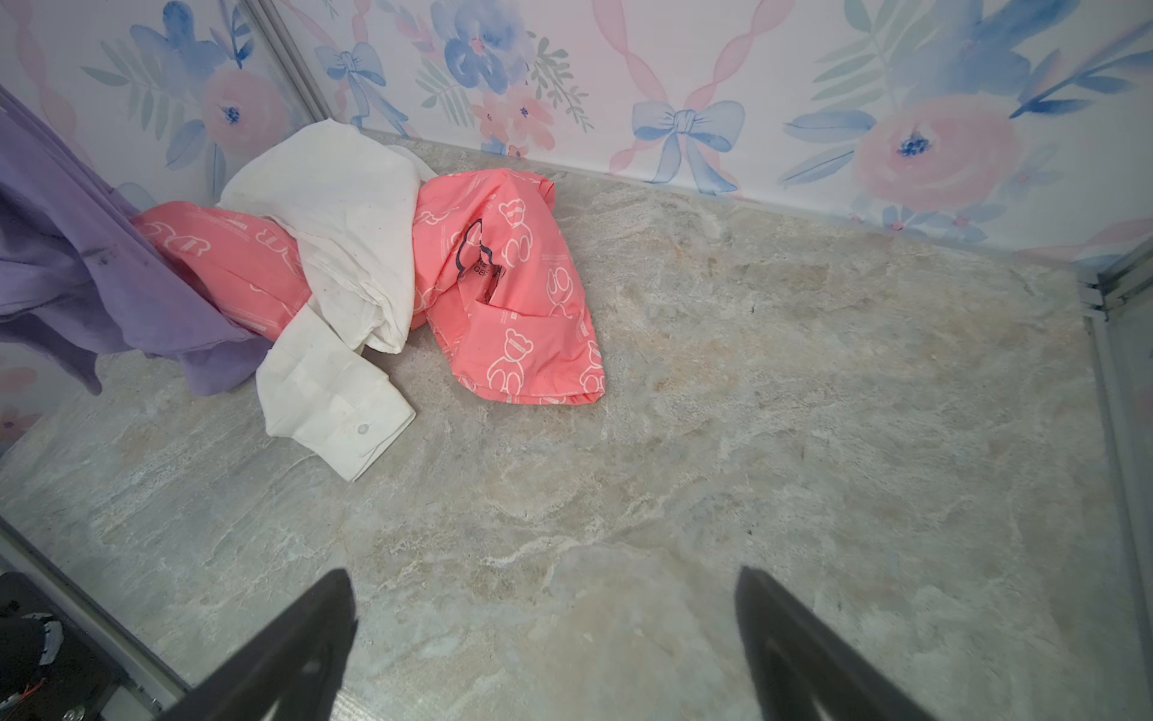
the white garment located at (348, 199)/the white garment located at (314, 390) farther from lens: white garment located at (348, 199)
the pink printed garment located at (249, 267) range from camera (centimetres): 44.9
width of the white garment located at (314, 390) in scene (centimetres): 15.9
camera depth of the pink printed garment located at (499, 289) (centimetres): 41.5
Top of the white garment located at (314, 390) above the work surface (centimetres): 6.7
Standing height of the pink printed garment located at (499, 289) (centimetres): 13.8
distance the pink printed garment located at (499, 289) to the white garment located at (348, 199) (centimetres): 26.0
